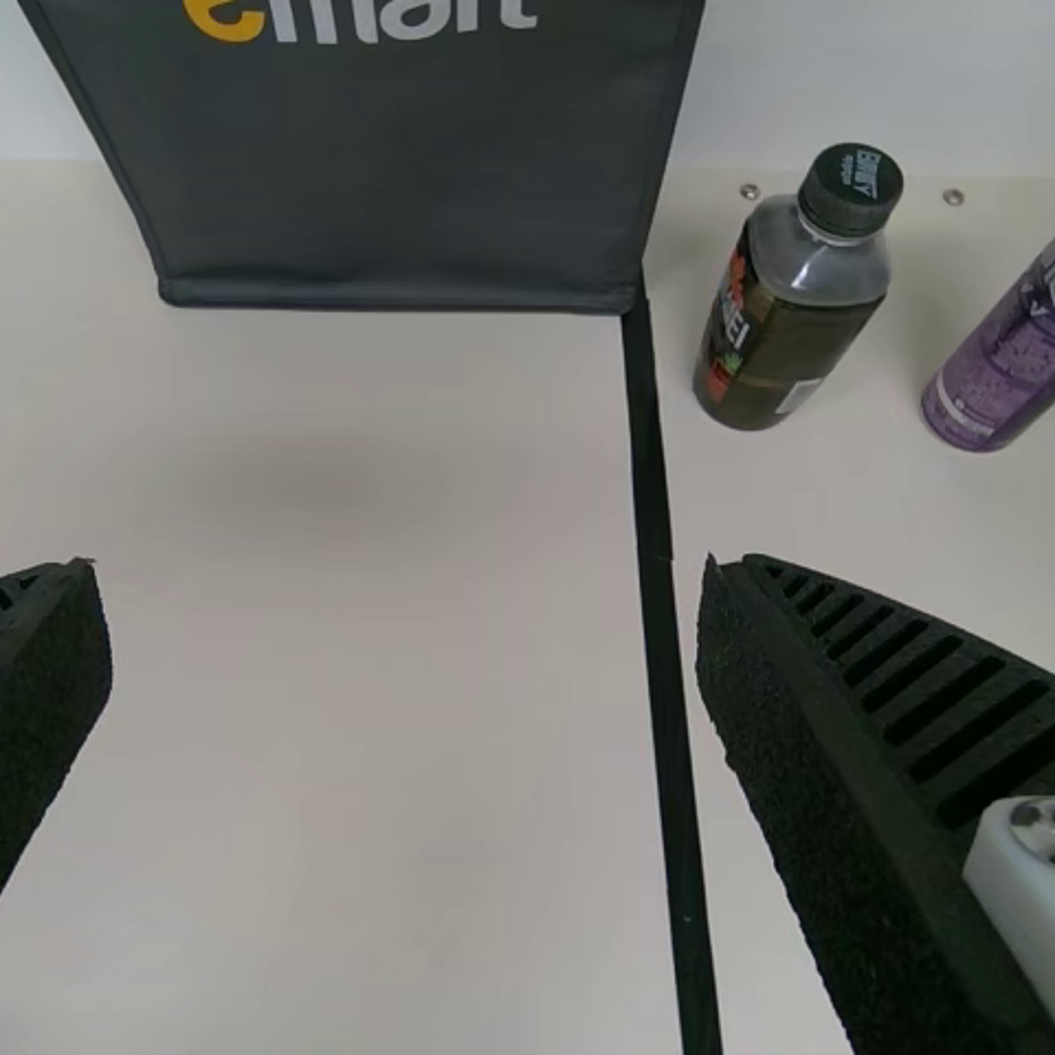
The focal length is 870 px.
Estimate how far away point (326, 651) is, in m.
0.449
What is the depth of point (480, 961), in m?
0.388
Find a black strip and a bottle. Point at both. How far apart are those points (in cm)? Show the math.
Black strip: pixel (662, 638), depth: about 45.6 cm
Bottle: pixel (794, 297), depth: about 40.5 cm
Offset in the image plane: about 17.4 cm
Depth offset = 45.6 - 40.5 = 5.1 cm
Straight-line distance = sqrt(offset in the image plane^2 + depth offset^2) = sqrt(17.4^2 + 5.1^2) = 18.1 cm
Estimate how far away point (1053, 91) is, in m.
0.552
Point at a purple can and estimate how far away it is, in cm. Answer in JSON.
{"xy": [1045, 319], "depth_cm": 41.7}
